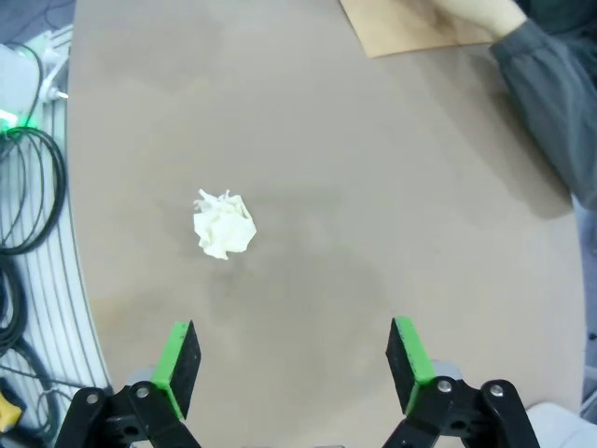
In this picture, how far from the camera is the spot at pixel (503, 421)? Depth: 0.068 m.
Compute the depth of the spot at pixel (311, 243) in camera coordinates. I'd estimate 0.321 m.
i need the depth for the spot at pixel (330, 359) That's 0.318 m.
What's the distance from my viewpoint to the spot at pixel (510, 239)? 0.329 m or so.
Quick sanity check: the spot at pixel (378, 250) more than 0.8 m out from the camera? No
